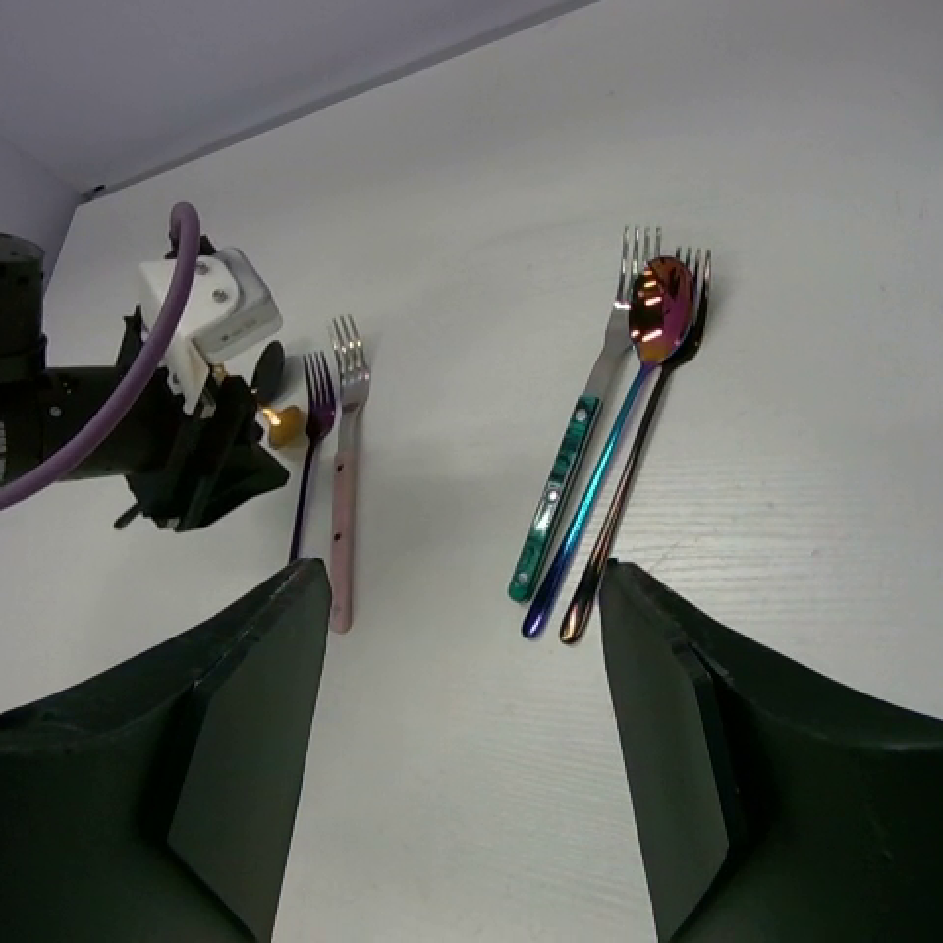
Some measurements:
Answer left or right: which side of the teal-handled fork at <572, 460> is the hand on in the photo? Left.
Judging by the photo, are the gripper fingertips left of the blue fork at <582, 517> or right of it? Left.
are your jaws right of the iridescent spoon at <665, 315>? Answer yes or no. No.
To get the iridescent spoon at <665, 315> to the teal-handled fork at <572, 460>, which way does it have to go in the frame: down or up? Down.
Determine whether a 100 millimeters forward translation of the gripper leaves the fingertips short of the point level with the iridescent spoon at <665, 315>. Answer yes or no. Yes.
